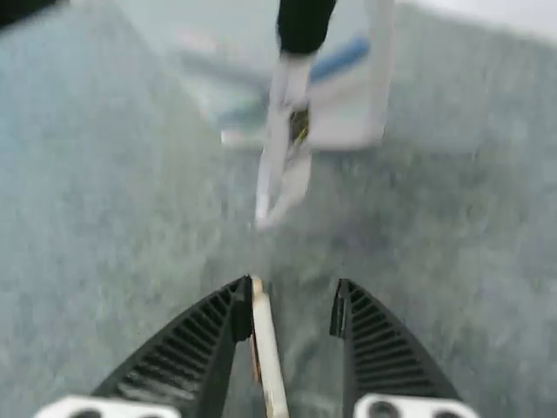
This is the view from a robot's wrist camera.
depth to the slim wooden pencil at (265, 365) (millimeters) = 209
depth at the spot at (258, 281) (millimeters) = 248
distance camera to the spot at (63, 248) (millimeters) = 290
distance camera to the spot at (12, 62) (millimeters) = 439
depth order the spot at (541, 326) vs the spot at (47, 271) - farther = spot at (47, 271)
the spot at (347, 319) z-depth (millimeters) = 105
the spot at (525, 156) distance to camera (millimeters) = 299
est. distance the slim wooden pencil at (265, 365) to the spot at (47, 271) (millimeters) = 178
